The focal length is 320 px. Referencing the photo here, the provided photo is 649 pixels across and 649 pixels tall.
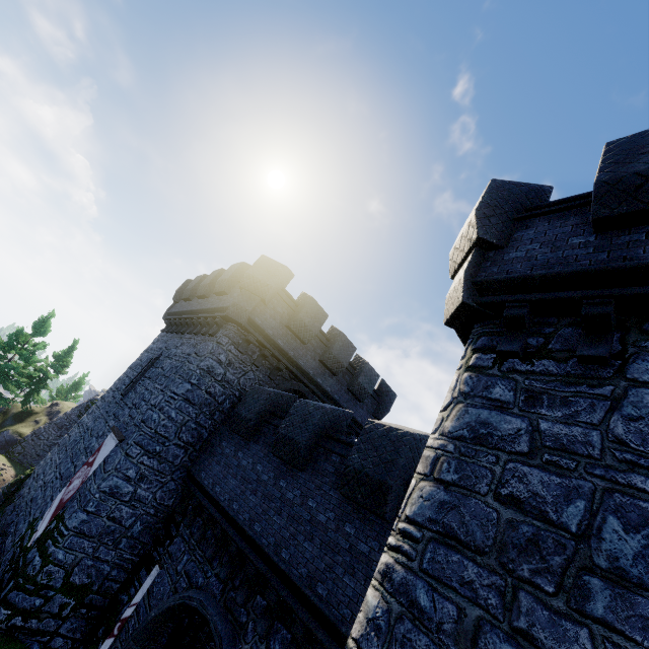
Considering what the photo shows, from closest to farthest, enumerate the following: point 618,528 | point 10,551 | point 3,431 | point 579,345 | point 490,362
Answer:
point 618,528 < point 579,345 < point 490,362 < point 10,551 < point 3,431

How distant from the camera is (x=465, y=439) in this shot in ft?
14.9

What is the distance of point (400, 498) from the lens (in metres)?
6.76

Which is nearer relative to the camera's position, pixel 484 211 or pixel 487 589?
pixel 487 589

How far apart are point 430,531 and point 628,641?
1808 millimetres

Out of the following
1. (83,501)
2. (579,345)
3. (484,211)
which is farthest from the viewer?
(83,501)

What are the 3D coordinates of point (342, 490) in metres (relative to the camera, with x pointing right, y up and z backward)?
(0.41, -3.79, -7.41)

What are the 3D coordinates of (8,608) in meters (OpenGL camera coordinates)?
(-9.00, -8.11, -9.25)

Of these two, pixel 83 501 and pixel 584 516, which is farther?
pixel 83 501

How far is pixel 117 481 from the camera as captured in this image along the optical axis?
1091 centimetres

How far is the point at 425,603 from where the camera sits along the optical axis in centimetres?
359

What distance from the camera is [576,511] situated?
336 centimetres

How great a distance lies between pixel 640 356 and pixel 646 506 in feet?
5.86

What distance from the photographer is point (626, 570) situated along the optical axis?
2.91 m

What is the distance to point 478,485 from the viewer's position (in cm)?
407

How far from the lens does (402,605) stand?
3701 mm

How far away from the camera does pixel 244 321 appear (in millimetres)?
13391

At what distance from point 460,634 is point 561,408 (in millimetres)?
2748

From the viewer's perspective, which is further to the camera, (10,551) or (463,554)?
(10,551)

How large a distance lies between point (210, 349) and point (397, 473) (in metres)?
9.20

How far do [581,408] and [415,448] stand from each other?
376 centimetres

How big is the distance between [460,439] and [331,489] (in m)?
4.52

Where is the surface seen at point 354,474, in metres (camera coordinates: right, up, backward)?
(0.68, -3.38, -7.32)
